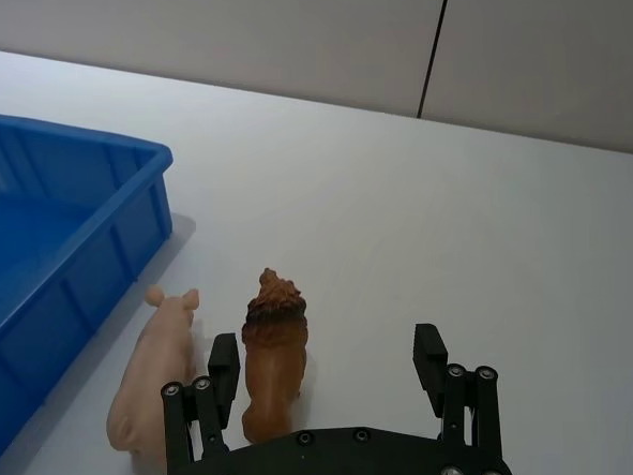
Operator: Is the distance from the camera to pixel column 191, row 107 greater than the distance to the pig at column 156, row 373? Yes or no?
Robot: yes
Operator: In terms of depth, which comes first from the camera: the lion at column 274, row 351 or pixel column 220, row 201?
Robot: the lion at column 274, row 351
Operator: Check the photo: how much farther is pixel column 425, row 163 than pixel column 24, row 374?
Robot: roughly 9.1 in
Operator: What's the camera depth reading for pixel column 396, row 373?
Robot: roughly 10.4 in
